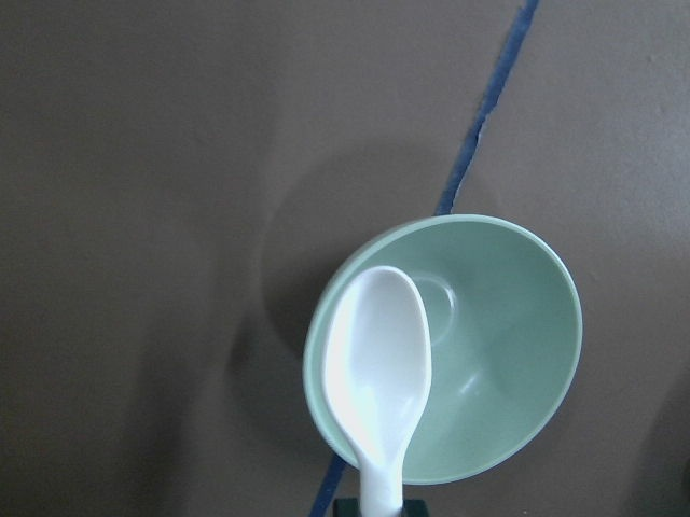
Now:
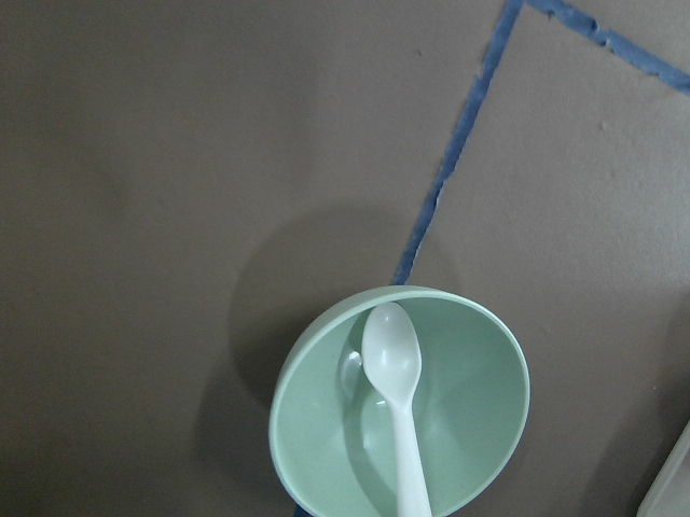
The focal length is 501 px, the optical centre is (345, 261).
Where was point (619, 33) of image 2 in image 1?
out of view
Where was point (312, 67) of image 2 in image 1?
out of view
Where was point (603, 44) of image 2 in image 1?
out of view
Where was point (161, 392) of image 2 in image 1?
[93, 358]
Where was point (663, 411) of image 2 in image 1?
out of view
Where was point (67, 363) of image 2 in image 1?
out of view
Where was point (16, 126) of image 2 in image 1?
out of view
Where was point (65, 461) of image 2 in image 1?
out of view
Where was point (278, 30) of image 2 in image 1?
out of view
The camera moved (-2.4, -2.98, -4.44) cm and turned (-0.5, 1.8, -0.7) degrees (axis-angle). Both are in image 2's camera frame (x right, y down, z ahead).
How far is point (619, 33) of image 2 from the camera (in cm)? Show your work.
In image 1: out of view, so can't triangulate
Estimated depth: about 27.3 cm
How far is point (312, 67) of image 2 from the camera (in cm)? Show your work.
In image 1: out of view, so can't triangulate
Estimated depth: about 24.3 cm
